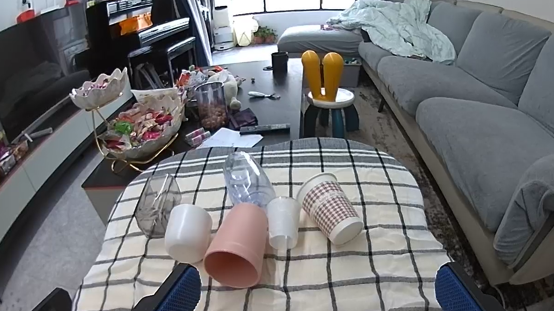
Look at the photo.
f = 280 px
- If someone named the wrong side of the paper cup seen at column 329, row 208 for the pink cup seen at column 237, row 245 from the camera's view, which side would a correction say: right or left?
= left
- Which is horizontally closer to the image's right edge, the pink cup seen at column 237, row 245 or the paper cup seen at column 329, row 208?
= the paper cup
